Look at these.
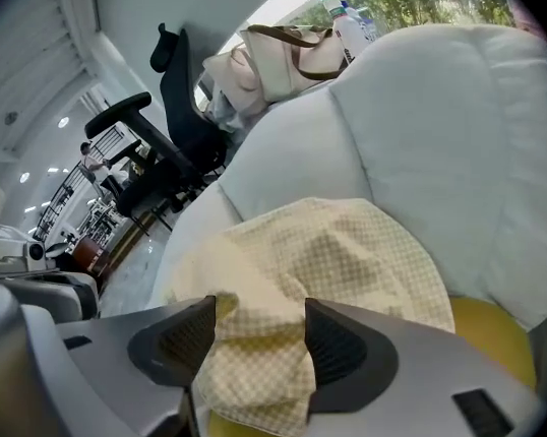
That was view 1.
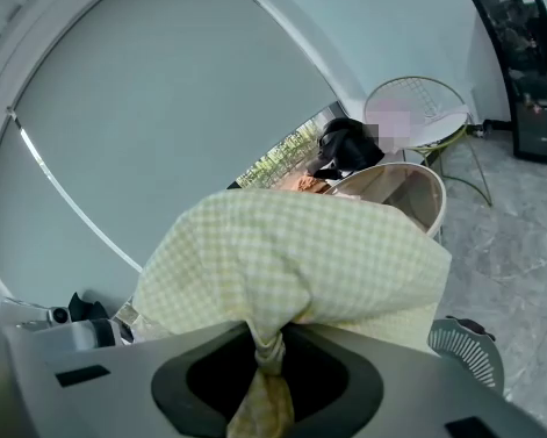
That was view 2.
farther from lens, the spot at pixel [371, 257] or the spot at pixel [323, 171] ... the spot at pixel [323, 171]
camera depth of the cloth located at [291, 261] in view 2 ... 9 cm
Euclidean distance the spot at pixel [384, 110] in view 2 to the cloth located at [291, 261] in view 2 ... 105 cm
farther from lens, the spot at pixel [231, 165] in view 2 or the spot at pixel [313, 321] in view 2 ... the spot at pixel [231, 165] in view 2
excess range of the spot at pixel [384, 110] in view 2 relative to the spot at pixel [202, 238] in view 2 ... 65 cm
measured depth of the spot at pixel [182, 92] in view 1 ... 52 cm
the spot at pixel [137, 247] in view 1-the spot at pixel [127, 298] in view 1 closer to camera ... the spot at pixel [127, 298] in view 1
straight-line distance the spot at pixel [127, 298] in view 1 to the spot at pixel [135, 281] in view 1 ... 27 cm
